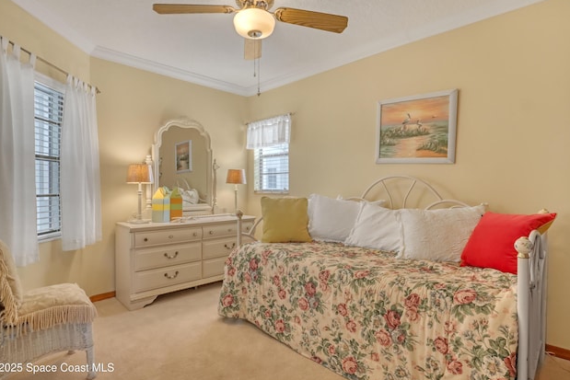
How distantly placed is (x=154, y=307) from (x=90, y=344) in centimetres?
105

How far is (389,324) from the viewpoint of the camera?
1628 mm

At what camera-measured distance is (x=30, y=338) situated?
163 centimetres

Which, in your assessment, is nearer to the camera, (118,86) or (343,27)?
(343,27)

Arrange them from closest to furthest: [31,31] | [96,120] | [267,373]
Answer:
1. [267,373]
2. [31,31]
3. [96,120]

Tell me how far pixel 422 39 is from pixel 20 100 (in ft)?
9.99

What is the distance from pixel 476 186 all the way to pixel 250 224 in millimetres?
2369

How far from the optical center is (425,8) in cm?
227

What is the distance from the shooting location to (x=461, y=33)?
2.40 m

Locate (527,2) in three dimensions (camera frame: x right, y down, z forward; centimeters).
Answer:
(167, -130, 211)

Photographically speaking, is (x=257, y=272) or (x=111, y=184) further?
(x=111, y=184)

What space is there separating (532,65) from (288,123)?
2282mm

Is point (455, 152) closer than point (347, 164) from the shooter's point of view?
Yes

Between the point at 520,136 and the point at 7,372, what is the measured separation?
338 centimetres

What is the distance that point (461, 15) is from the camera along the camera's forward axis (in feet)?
7.70

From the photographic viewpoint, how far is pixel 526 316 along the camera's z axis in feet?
4.11

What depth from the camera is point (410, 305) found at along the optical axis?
61.4 inches

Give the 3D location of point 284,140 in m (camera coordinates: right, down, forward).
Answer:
(-0.01, -0.60, 3.70)

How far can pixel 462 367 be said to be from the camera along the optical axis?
138 cm

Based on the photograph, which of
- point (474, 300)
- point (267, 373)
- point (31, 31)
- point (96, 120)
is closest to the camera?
point (474, 300)

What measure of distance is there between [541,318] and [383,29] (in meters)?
2.38

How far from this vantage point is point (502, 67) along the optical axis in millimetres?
2227

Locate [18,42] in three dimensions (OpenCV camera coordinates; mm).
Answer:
(-1877, -1039, 2135)
